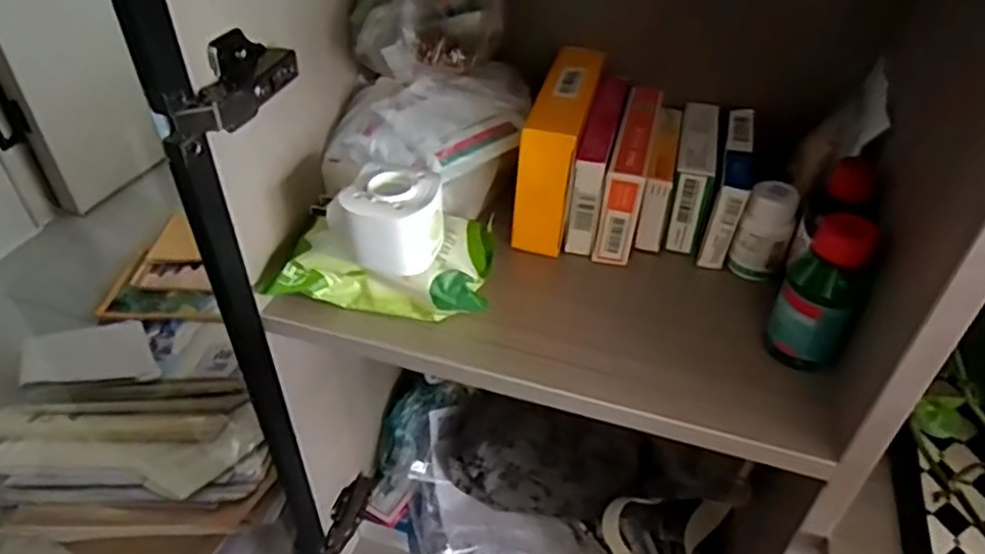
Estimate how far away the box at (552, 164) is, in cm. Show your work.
Endpoints: (575, 46), (526, 251)
Real size ~ 16.3 cm
Apparent size = sqrt((575 - 526)**2 + (251 - 46)**2) = 211 px
Focal length ~ 680 px
Distance from the camera = focal length * real size / apparent size = 680 * 16.3 / 211 = 52.5 cm
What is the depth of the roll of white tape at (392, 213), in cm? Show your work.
Endpoints: (326, 219), (443, 219)
Real size ~ 7.3 cm
Apparent size = 443 - 326 = 117 px
Distance from the camera = focal length * real size / apparent size = 680 * 7.3 / 117 = 42.4 cm
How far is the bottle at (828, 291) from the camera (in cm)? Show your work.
Endpoints: (855, 214), (790, 366)
Real size ~ 10.0 cm
Apparent size = sqrt((855 - 790)**2 + (366 - 214)**2) = 165 px
Distance from the camera = focal length * real size / apparent size = 680 * 10.0 / 165 = 41.2 cm
